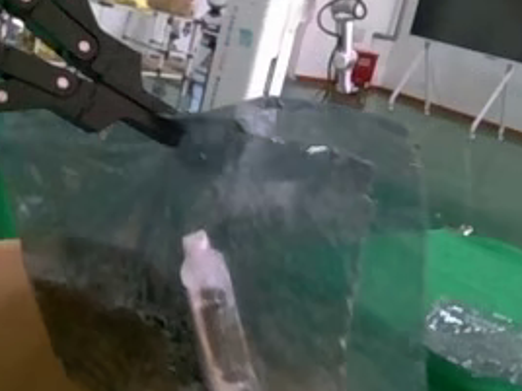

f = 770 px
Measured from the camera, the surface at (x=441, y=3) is 23.5 ft away.
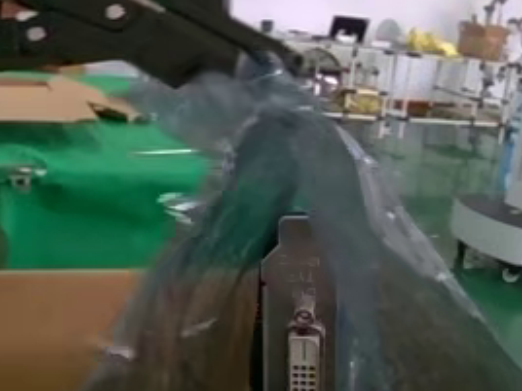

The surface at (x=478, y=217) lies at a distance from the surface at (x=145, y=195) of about 6.7 ft.
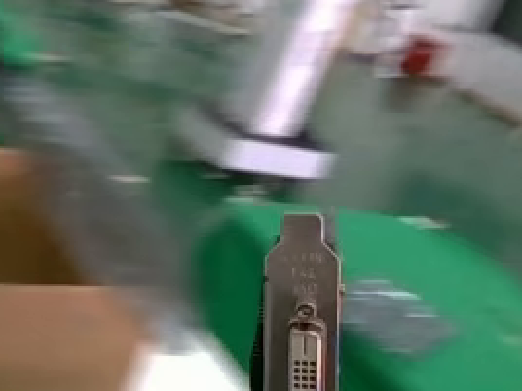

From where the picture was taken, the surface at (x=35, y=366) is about 1.9 ft away.
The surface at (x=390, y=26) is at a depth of 11.6 ft.
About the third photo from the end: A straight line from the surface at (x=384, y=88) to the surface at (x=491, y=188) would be 8.4 ft long.
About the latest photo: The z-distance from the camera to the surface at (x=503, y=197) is 17.3 ft.
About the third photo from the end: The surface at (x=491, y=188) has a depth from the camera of 17.9 ft.
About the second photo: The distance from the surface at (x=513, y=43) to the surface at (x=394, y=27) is 2.8 ft.
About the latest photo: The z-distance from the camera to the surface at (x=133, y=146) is 11.6 ft.
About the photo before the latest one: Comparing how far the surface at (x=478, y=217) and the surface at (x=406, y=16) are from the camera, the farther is the surface at (x=406, y=16).
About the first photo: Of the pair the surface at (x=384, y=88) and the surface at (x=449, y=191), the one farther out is the surface at (x=384, y=88).
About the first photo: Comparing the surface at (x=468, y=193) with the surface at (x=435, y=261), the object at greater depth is the surface at (x=468, y=193).
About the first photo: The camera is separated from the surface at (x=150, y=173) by 1.0 ft.
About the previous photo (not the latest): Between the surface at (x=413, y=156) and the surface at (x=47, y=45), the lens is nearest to the surface at (x=47, y=45).
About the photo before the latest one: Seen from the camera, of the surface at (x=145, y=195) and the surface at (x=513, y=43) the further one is the surface at (x=513, y=43).
